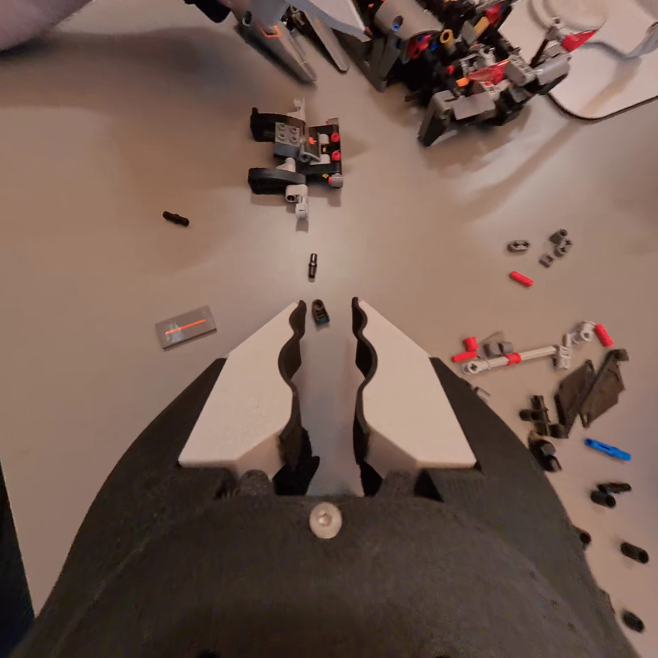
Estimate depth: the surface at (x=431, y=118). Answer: 7.9 in
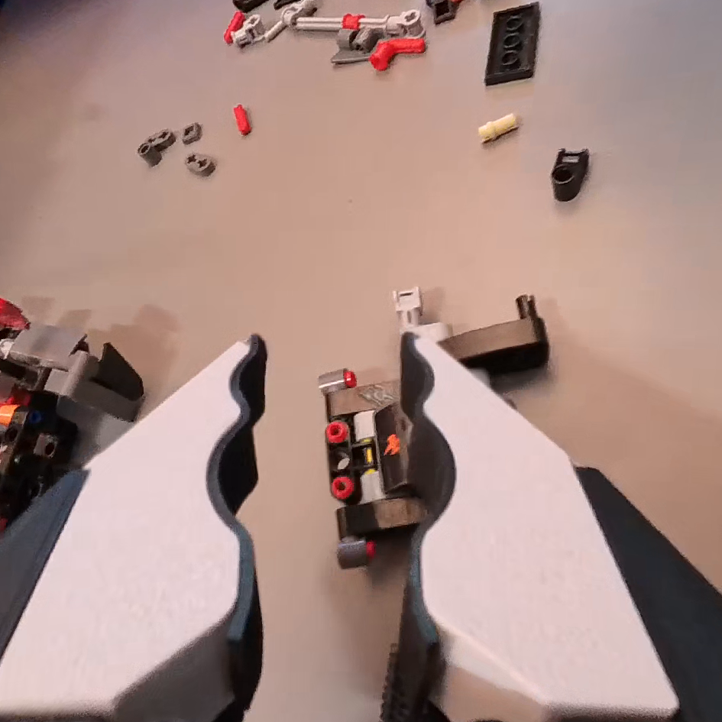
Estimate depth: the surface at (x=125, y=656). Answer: 2.5 in
